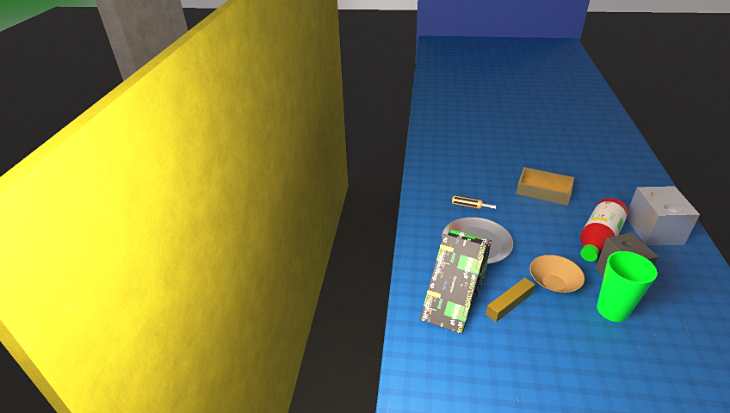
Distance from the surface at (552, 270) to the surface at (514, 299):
13.1 cm
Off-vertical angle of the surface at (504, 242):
65 deg
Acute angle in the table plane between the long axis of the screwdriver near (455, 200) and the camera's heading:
70 deg
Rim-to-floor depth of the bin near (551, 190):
2.5 cm
